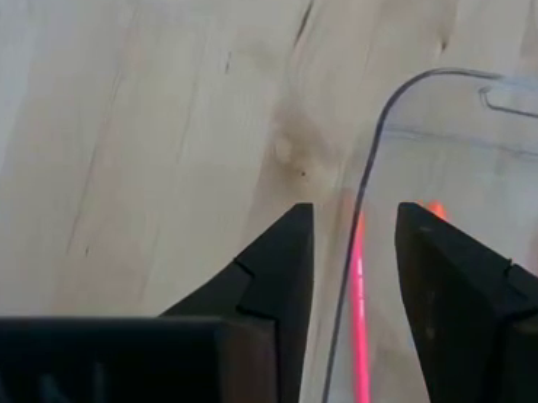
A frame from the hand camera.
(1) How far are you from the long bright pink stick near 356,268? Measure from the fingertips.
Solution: 7.3 inches
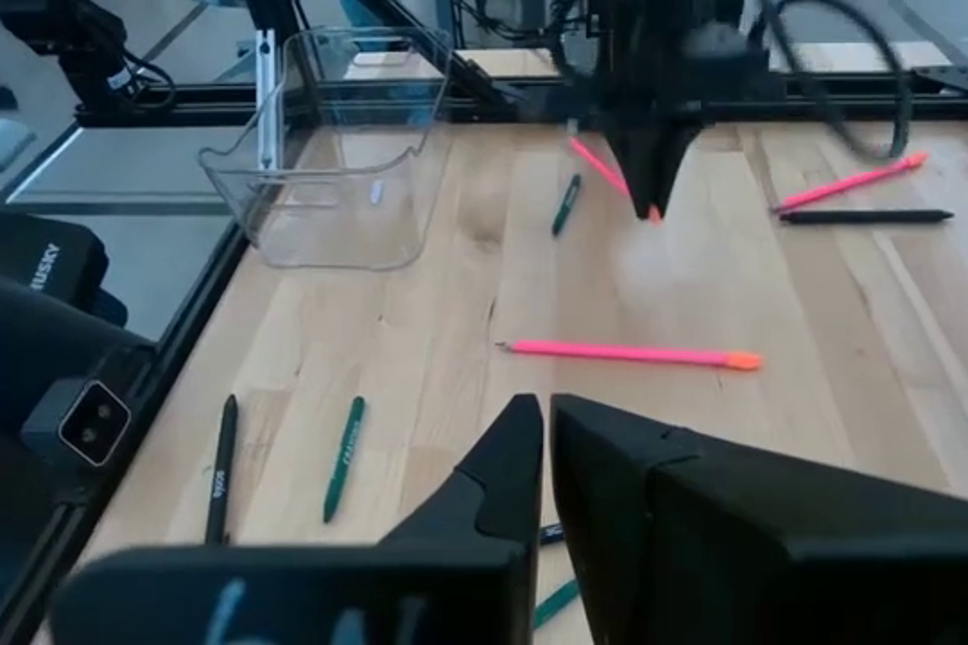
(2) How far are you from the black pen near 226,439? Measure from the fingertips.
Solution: 13.7 inches
